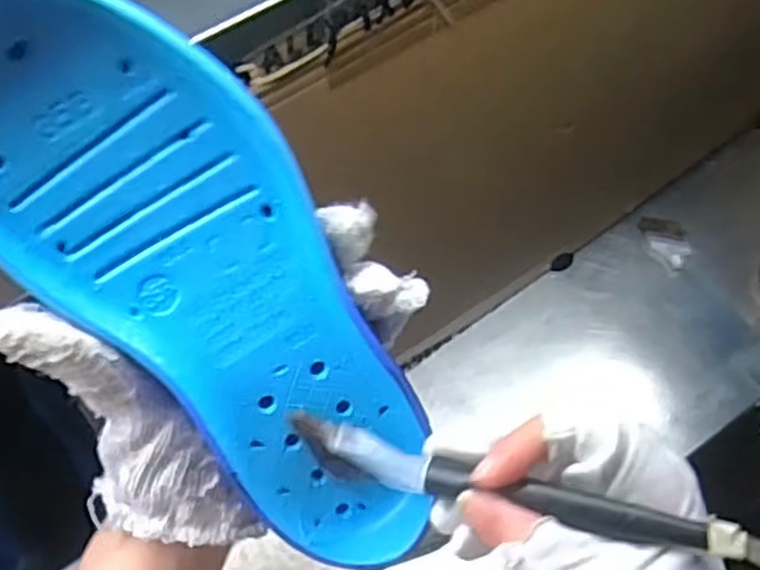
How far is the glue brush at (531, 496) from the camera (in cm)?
28.5
